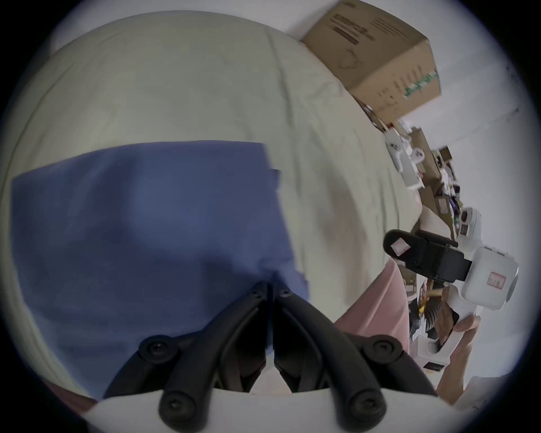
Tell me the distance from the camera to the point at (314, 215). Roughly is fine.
0.17 m
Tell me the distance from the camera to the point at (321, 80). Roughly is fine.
0.34 m
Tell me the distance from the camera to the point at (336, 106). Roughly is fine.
0.31 m
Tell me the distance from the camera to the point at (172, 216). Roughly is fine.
0.10 m
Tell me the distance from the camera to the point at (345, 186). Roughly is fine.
0.22 m
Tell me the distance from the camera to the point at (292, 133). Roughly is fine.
0.18 m
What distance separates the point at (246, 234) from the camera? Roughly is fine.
0.12 m
